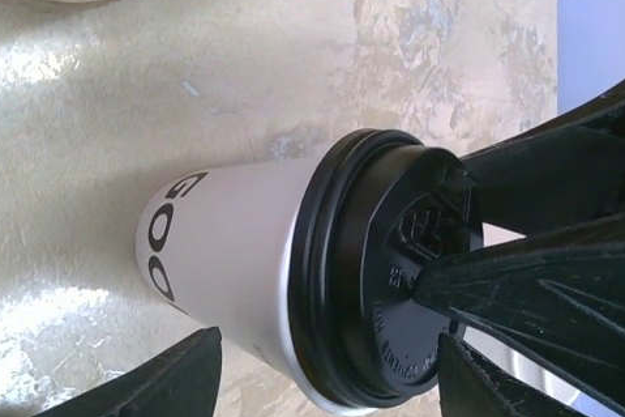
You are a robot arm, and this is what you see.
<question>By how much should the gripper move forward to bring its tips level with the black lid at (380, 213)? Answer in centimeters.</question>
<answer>Approx. 1.8 centimeters.</answer>
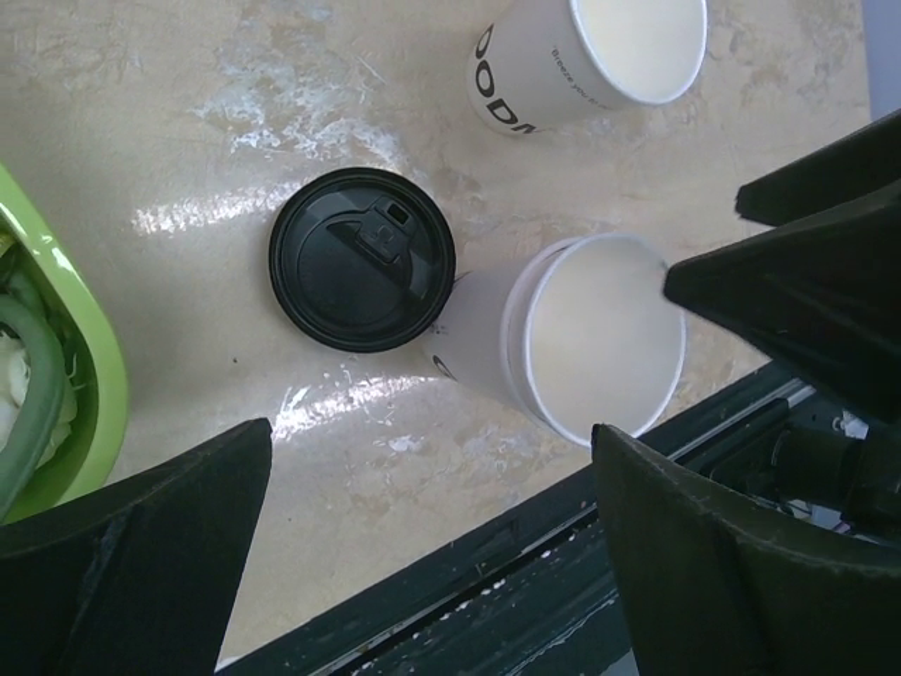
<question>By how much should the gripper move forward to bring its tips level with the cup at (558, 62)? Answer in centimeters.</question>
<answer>Approx. 18.2 centimeters.</answer>
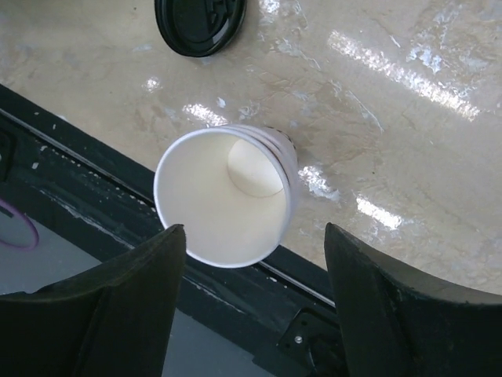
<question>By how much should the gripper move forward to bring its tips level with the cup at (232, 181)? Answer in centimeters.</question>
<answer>Approx. 14.3 centimeters.</answer>
